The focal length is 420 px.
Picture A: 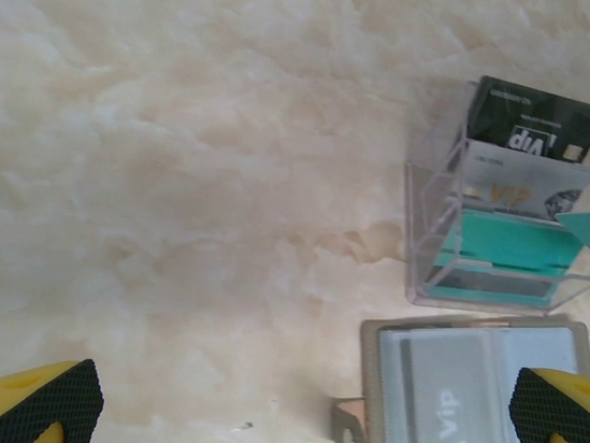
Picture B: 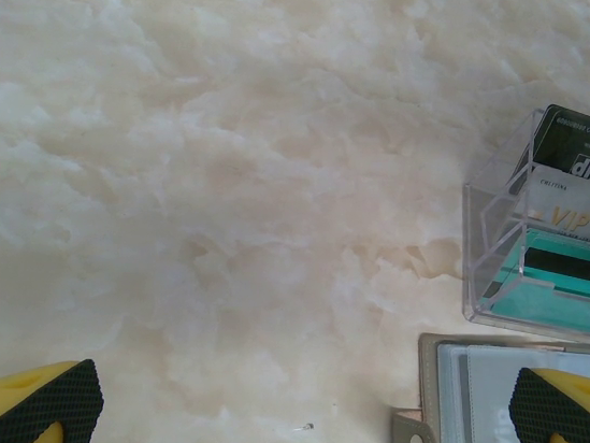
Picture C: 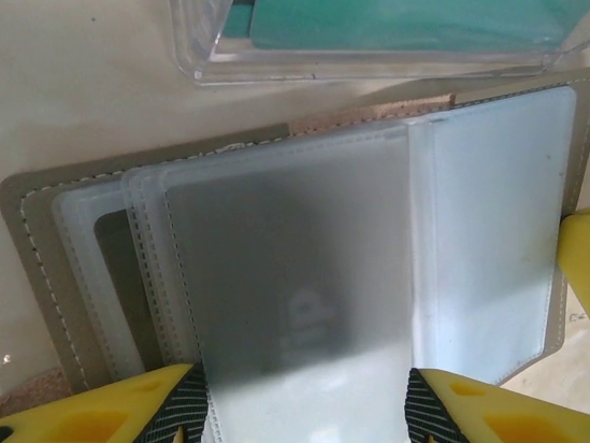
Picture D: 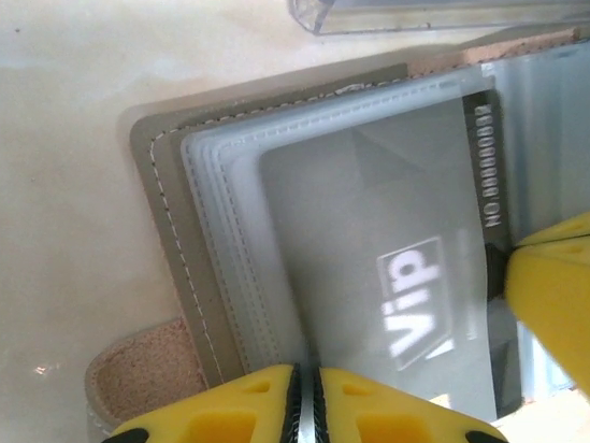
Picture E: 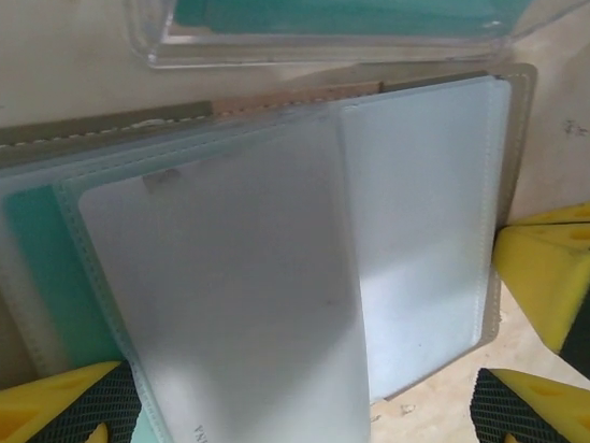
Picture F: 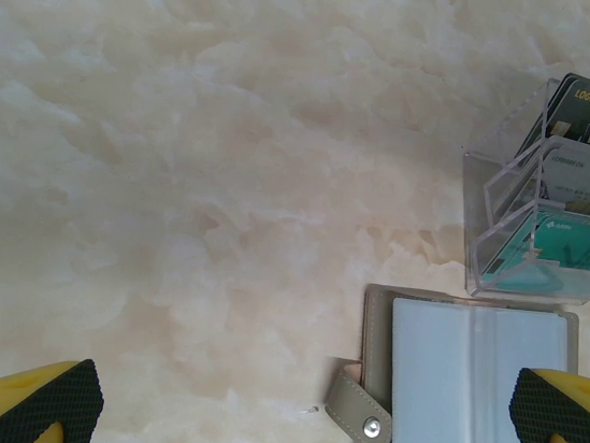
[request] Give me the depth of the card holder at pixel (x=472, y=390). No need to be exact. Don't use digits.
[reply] twenty-four centimetres
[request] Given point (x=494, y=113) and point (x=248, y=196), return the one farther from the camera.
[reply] point (x=494, y=113)
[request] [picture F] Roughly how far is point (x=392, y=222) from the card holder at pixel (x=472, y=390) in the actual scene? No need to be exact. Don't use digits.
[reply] eleven centimetres
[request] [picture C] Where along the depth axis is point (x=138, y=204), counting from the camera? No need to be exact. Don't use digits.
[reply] eight centimetres
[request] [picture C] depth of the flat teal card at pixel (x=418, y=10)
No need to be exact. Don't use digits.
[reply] nine centimetres
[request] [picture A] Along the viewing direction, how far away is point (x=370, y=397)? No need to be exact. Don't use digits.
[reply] twenty-three centimetres
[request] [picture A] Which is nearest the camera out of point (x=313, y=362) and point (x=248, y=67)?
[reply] point (x=313, y=362)
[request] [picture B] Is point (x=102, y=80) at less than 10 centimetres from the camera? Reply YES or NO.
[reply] NO
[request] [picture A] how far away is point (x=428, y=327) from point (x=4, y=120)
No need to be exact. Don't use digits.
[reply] twenty-six centimetres
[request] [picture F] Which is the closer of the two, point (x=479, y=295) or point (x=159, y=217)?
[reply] point (x=159, y=217)
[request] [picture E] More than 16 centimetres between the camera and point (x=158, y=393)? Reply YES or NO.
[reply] NO
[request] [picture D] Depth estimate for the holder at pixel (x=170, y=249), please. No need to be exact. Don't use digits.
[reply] nine centimetres
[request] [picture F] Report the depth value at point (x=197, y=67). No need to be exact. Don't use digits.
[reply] twenty-three centimetres
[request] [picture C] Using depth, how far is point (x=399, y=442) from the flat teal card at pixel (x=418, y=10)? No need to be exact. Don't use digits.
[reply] twelve centimetres
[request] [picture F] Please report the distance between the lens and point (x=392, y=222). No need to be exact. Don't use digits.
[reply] twenty-five centimetres
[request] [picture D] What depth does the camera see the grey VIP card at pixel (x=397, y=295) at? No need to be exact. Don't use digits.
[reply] nine centimetres
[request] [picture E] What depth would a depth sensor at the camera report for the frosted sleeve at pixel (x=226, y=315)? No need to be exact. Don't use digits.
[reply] ten centimetres
